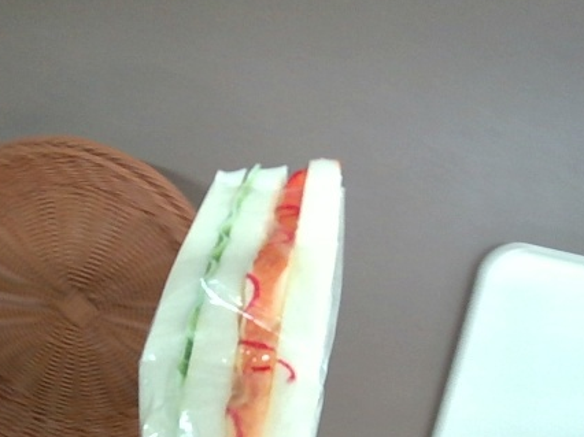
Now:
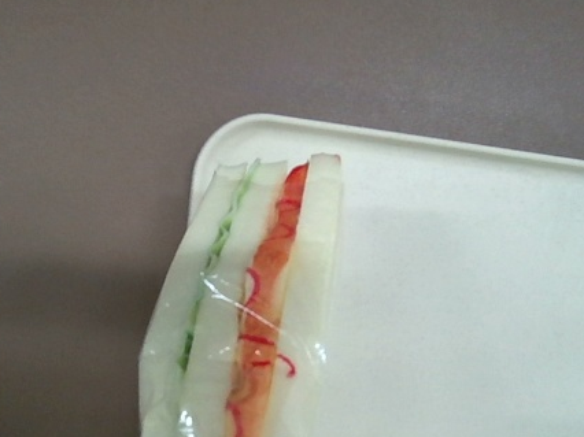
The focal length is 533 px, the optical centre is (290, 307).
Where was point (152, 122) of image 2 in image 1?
[464, 239]
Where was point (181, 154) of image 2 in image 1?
[477, 257]
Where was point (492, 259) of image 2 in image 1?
out of view
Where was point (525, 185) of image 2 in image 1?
out of view
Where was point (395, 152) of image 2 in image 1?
out of view
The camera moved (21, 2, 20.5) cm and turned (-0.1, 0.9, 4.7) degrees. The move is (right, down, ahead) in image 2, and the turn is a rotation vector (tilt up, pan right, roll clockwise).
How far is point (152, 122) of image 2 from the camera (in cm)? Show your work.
Match in image 1: (464, 239)
Lens distortion: small
Without the rotation = (464, 239) rotated by (0.1, -0.9, -4.7) degrees = (449, 225)
Parallax in x = 449 - 152 = 297 px
Pixels from centre = 449 - 290 = 159 px
Depth = (focal length × move right - pixels from centre × move ahead) / parallax = (533 × 21 - 159 × 20.5) / 297 = (11193 - 3259.5) / 297 = 7933.5 / 297 = 26.7 cm
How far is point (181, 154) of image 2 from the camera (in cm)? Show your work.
Match in image 1: (477, 257)
Lens distortion: small
Without the rotation = (477, 257) rotated by (0.1, -0.9, -4.7) degrees = (463, 242)
Parallax in x = 463 - 181 = 282 px
Pixels from centre = 463 - 290 = 173 px
Depth = (focal length × move right - pixels from centre × move ahead) / parallax = (533 × 21 - 173 × 20.5) / 282 = (11193 - 3546.5) / 282 = 7646.5 / 282 = 27.1 cm
